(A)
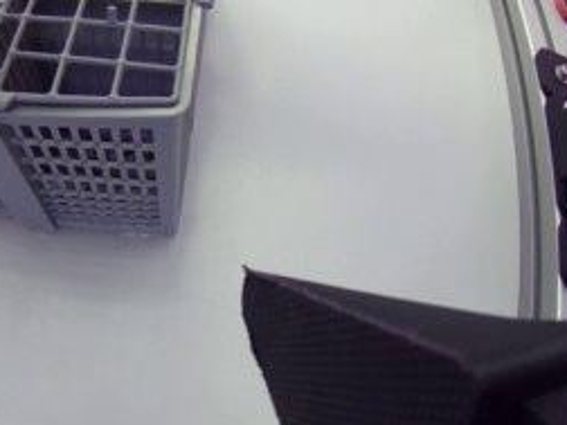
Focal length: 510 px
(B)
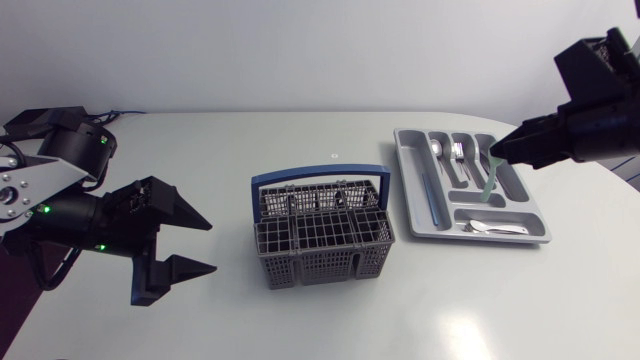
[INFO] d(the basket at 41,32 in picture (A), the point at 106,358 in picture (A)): 154 mm
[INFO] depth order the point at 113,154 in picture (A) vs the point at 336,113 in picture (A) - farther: The point at 336,113 in picture (A)
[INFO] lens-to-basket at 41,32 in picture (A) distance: 153 mm
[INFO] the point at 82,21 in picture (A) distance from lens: 156 mm
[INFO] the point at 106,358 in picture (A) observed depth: 228 mm
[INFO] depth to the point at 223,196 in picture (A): 273 mm
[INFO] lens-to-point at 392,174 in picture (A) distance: 299 mm
